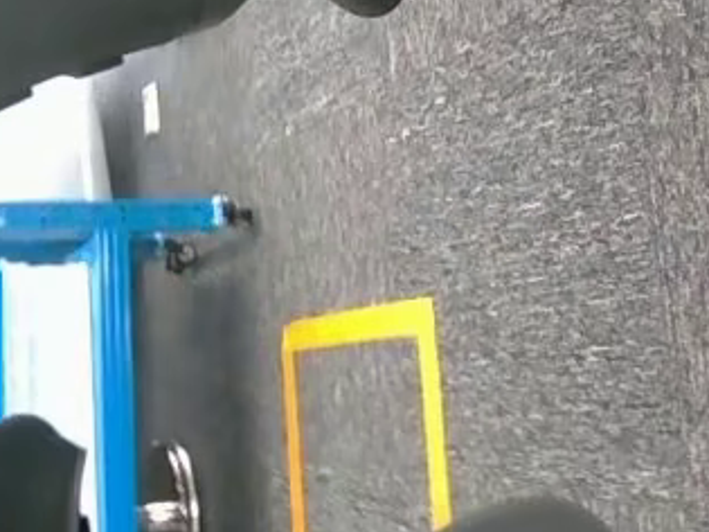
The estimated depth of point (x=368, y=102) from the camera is 1.063 m.
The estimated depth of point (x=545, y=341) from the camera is 0.841 m.
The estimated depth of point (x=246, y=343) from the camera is 1.376 m.
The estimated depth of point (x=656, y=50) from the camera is 0.700 m.
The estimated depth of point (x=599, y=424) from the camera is 0.789 m.
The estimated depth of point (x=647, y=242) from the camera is 0.725 m.
